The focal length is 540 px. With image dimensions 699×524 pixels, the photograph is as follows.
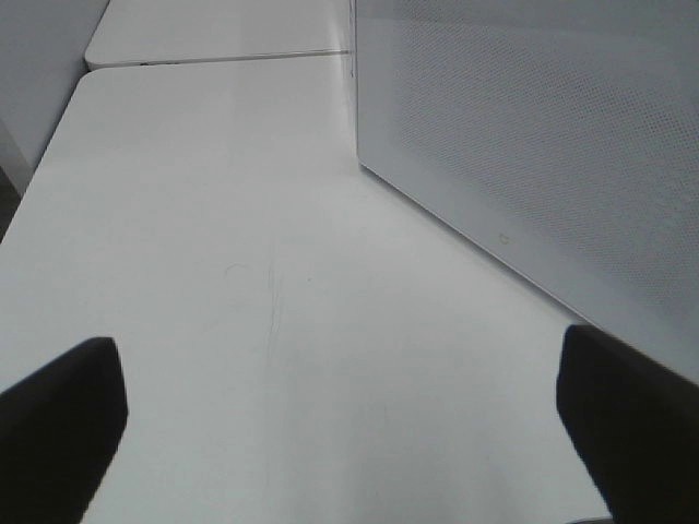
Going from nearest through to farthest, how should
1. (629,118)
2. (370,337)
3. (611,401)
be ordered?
(611,401), (629,118), (370,337)

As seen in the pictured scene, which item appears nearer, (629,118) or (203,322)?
(629,118)

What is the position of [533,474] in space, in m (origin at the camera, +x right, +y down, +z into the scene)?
(0.117, 0.148, 0.342)

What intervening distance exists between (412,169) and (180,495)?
306 millimetres

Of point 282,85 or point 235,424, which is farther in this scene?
point 282,85

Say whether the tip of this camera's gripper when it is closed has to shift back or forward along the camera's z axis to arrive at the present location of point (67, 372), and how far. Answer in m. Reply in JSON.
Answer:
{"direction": "back", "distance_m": 0.022}

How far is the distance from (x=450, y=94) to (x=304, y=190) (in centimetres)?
18.6

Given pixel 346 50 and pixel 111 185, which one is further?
pixel 346 50

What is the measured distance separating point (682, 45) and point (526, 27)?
0.09 meters

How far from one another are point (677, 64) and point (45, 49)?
616 millimetres

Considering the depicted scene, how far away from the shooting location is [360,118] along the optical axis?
0.49 metres

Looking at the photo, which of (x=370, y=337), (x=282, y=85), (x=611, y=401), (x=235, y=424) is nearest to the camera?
(x=611, y=401)

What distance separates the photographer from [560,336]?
40.5 cm

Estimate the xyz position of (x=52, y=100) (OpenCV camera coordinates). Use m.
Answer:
(-0.335, -0.156, 0.619)

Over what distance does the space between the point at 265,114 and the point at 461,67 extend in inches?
11.63

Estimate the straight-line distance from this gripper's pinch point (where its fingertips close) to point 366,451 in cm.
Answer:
25.9

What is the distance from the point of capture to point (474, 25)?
1.132 ft

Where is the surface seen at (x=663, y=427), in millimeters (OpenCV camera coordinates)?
(51, 30, 87)

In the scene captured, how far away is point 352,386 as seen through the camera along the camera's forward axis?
1.268ft

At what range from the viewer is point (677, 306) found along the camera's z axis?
334 mm

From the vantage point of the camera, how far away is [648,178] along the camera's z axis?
0.31 meters

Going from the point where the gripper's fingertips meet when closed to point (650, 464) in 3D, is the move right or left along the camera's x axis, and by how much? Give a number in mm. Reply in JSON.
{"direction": "right", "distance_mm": 51}

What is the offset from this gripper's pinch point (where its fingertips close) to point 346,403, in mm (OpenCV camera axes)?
(0, 84, 258)

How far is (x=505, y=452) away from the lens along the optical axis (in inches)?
13.82

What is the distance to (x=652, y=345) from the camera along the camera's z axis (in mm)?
367

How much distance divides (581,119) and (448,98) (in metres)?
0.10

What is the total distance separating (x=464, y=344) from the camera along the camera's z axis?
1.327 ft
